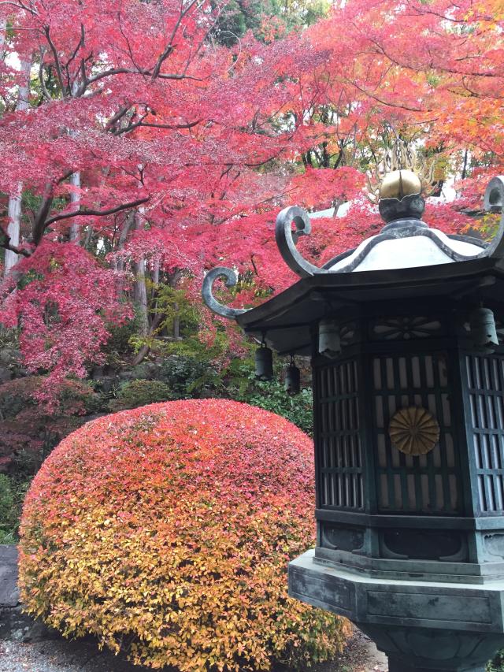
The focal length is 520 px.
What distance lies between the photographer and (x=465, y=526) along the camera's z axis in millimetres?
2436

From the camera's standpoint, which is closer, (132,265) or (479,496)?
(479,496)

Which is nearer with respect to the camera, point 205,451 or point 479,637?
point 479,637

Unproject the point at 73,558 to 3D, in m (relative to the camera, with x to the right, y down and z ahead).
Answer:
(-1.51, 1.89, 4.42)

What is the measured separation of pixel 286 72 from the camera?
380 inches

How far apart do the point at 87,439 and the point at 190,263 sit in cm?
319

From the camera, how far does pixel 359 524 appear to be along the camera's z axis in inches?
105

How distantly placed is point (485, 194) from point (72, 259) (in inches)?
259

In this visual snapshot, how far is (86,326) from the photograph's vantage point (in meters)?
7.14

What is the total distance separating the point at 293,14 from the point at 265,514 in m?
16.6

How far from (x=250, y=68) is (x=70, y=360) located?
205 inches

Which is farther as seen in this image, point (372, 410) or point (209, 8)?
point (209, 8)

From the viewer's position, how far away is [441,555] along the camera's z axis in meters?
2.47

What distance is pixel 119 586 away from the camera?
13.7 ft

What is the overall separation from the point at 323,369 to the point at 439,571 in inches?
50.2

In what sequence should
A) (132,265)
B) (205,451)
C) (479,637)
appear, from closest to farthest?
(479,637)
(205,451)
(132,265)

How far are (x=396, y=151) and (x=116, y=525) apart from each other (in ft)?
11.9

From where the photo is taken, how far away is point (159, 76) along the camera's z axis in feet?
24.7

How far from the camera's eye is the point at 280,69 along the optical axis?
900 cm

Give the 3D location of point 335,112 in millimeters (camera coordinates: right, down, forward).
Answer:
(1964, -5237, 12188)

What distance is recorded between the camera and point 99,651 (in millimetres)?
5023

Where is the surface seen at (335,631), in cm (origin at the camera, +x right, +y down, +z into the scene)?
(71, 250, 441)

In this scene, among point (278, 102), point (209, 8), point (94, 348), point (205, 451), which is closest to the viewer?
point (205, 451)
